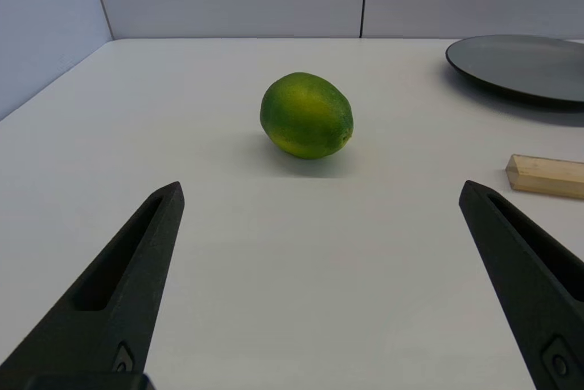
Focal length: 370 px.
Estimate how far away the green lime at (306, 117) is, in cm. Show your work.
True span ≈ 7.6 cm
Edges: (269, 86), (342, 147)
Span in the image = √((342 - 269)² + (147 - 86)²) = 95 px
Depth = focal length · true span / span in the image = 370 · 7.6 / 95 = 29.6 cm
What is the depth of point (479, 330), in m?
0.20
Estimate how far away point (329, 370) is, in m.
0.18
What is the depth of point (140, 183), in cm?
29.9
